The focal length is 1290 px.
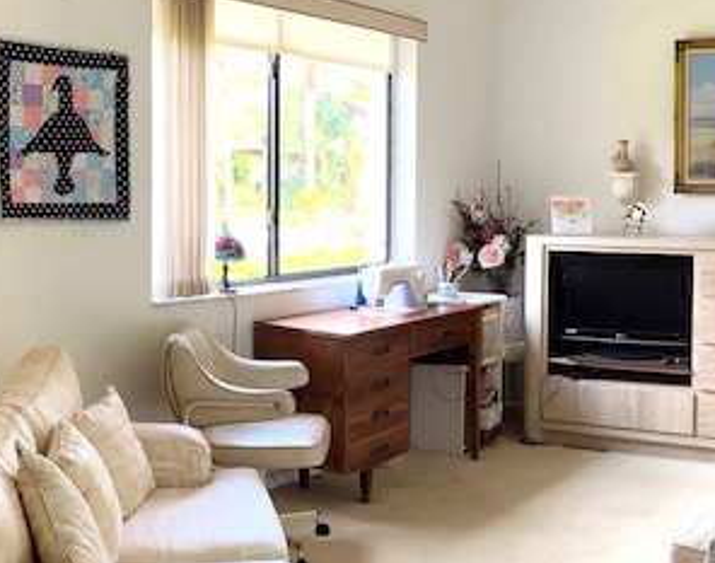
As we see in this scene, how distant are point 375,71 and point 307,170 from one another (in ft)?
2.56

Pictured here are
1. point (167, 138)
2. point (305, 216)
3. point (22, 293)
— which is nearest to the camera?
point (22, 293)

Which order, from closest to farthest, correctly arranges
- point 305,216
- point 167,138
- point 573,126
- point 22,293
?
point 22,293 < point 167,138 < point 305,216 < point 573,126

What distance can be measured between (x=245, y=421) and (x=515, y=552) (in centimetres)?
115

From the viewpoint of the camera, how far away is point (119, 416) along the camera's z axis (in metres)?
3.76

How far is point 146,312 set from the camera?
4772 millimetres

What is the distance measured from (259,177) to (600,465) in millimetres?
2198

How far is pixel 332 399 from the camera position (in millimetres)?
5194

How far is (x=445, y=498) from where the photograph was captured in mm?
5603

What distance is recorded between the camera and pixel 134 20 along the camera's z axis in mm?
4652

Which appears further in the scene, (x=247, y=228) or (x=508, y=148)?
(x=508, y=148)

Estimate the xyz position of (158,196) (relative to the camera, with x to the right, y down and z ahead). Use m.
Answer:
(-0.77, -0.33, 4.97)

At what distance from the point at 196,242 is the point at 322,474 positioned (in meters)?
1.32

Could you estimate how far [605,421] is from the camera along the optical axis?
668 centimetres

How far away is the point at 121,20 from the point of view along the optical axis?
4588 mm

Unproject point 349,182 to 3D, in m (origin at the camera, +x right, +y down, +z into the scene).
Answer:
(-0.05, -0.49, 6.53)

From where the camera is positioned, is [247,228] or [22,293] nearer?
[22,293]

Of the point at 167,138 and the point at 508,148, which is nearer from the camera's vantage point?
the point at 167,138

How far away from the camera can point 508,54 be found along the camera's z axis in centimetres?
746

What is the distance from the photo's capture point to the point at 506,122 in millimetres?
7501

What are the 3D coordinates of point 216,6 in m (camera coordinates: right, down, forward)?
(-0.58, -1.11, 5.29)

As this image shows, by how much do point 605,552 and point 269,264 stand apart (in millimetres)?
1967

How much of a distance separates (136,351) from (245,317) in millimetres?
774
